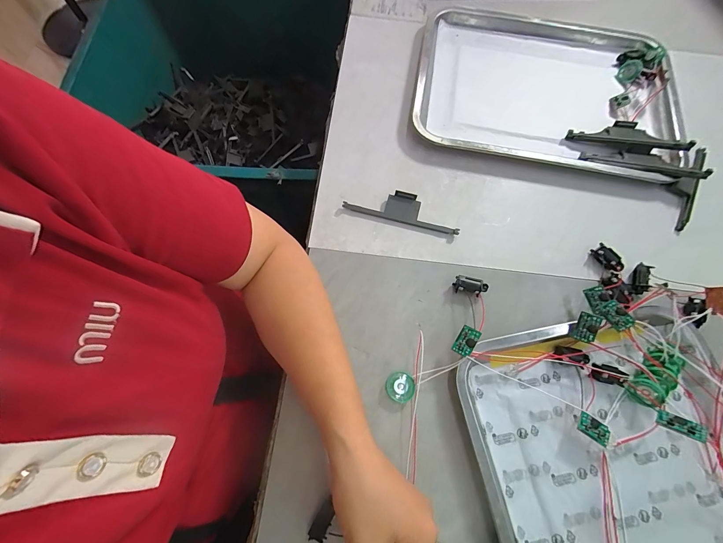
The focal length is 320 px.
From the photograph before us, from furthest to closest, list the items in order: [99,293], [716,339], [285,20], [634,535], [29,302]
1. [285,20]
2. [716,339]
3. [634,535]
4. [99,293]
5. [29,302]

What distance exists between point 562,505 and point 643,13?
87.0 centimetres

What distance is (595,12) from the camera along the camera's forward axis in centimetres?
59.1

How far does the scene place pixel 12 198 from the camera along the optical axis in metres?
0.137

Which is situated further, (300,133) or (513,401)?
(300,133)

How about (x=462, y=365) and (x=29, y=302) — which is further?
(x=462, y=365)

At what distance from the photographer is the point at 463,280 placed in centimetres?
34.9

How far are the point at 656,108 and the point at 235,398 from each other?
64.4 cm

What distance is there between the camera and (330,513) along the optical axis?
0.912 feet

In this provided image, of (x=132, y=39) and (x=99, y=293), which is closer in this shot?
(x=99, y=293)

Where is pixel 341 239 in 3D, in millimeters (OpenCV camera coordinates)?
(-24, -38, 374)

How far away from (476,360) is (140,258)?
0.288 meters

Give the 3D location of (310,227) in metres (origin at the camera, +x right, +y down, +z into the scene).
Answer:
(-0.062, -0.054, 0.390)

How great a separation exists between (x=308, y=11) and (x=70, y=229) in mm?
752

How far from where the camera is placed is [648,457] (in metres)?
0.307

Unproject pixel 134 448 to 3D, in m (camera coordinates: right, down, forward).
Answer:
(-0.142, 0.110, 0.201)

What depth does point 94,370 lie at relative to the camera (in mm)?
175

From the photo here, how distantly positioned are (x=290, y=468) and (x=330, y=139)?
38.2cm

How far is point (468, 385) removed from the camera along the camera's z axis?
1.023 feet

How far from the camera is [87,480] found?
7.22 inches

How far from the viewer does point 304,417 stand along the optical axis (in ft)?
0.996

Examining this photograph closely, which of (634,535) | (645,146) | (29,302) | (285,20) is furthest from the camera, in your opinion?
(285,20)

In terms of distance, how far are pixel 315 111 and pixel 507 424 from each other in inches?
31.46
